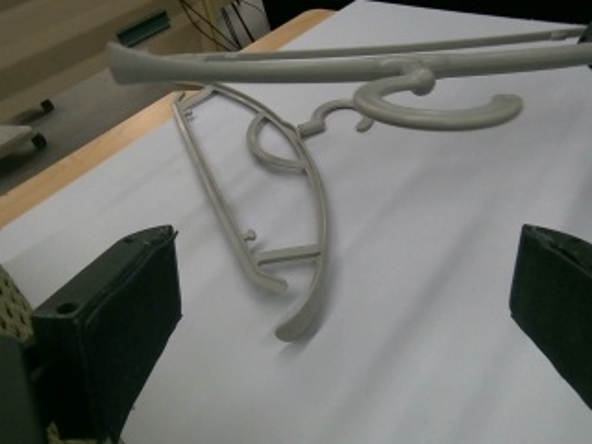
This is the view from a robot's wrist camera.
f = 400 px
Query: What's the range from the camera to pixel <435, 326>? Give it in cm.
Result: I'd estimate 24.7 cm.
Query: In this picture, how far from the camera is pixel <67, 111>? Give it in cm.
Result: Maybe 190.7 cm.
Query: Camera-to-pixel <30, 100> range? Give it in cm.
Result: Maybe 126.3 cm.
Query: camera to pixel <496, 346> distance pls
Give it in cm.
Result: About 23.1 cm from the camera.
Query: I need to know: is pixel <504, 280> nearer the camera than pixel <465, 160> is?
Result: yes
Query: Estimate the true distance between pixel <496, 346> and pixel <30, 100>. Give it in cm.
Result: About 147.2 cm, straight-line.
Query: What is the depth value of pixel <63, 41>? Give it in cm.
Result: Approximately 127.0 cm.
